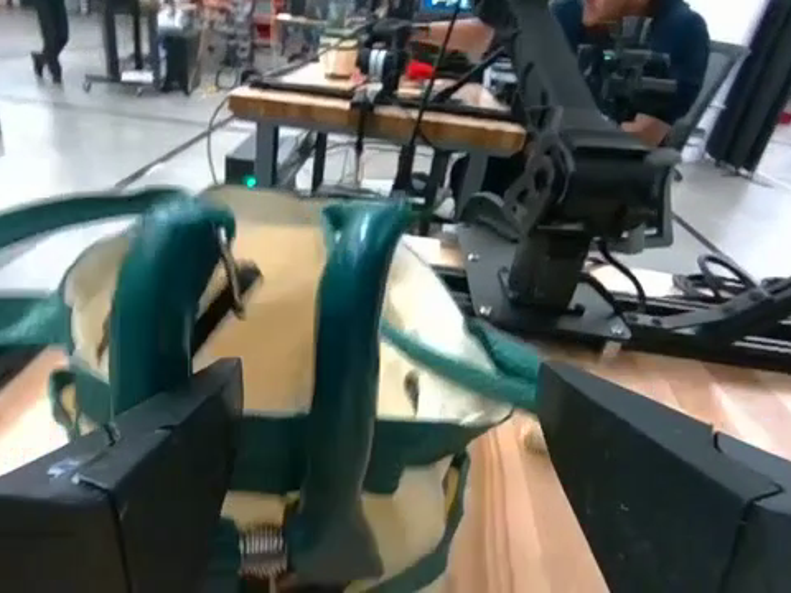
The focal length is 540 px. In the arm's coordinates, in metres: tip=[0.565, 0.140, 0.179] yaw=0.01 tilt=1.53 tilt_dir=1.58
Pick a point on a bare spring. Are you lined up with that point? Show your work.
Bare spring: pixel (259, 552)
Where the gripper would land if lowered straight down: (392, 393)
Gap right in the picture ≈ -0.026 m
Gap up in the picture ≈ -0.002 m
Picture right, in the arm's axes = (cos(yaw), sin(yaw)) = (cos(0.01), sin(0.01)) = (1.000, 0.010)
Picture up, in the arm's axes = (-sin(yaw), cos(yaw)) = (-0.010, 1.000)
Move = gap right × picture right + gap up × picture up = -0.026 × (1.000, 0.010) + (-0.002) × (-0.010, 1.000) = (-0.026, -0.002) m
Target = tip + move = (0.565, 0.140) + (-0.026, -0.002) = (0.539, 0.138) m
Distance to move = √((-0.026)² + (-0.002)²) = 0.026 m
Lined up (within 0.02 m)? 0.026 ≥ 0.02, so no
